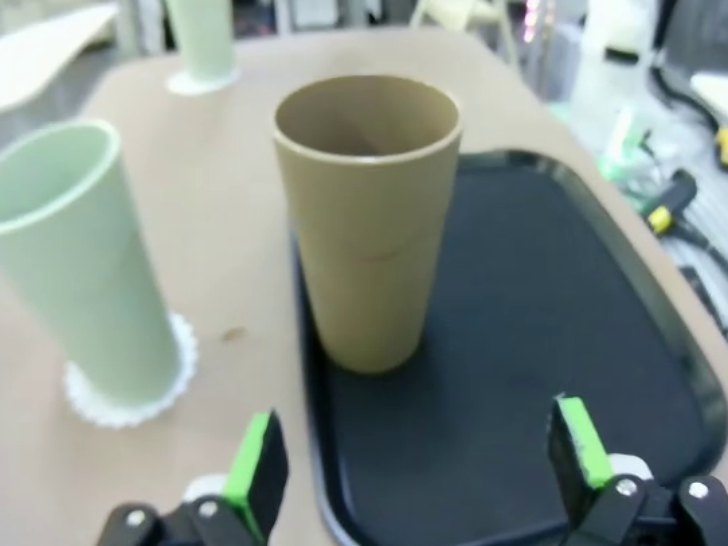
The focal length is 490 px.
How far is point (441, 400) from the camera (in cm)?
28.0
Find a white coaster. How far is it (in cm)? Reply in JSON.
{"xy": [182, 82], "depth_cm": 61.3}
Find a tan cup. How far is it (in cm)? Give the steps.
Location: (367, 143)
Edges: (333, 359), (375, 75)
Apparent span = √((375 − 333)² + (359 − 75)²) = 287 px
True span ≈ 16.3 cm
Depth = focal length × true span / apparent span = 490 × 16.3 / 287 = 27.8 cm
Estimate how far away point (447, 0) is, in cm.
163.6
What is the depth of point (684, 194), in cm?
60.9
